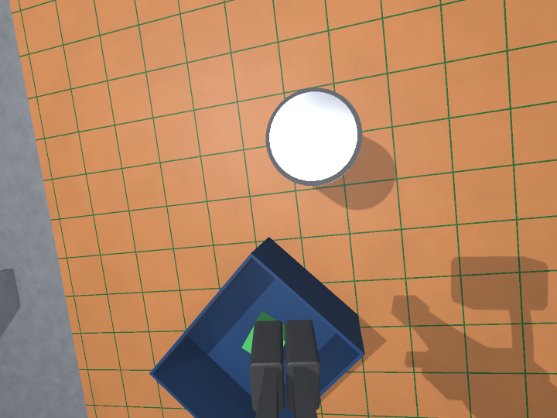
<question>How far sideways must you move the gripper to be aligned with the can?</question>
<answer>2.5 cm right.</answer>
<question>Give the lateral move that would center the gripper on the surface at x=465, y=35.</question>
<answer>18.5 cm right.</answer>
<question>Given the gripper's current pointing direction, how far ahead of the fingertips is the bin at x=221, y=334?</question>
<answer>20.7 cm.</answer>
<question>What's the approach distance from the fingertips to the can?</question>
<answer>12.7 cm.</answer>
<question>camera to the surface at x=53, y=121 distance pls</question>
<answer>38.2 cm.</answer>
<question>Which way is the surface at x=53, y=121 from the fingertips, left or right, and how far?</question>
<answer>30.5 cm left.</answer>
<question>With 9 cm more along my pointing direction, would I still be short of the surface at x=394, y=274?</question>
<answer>Yes.</answer>
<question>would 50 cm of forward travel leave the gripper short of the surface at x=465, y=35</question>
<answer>No.</answer>
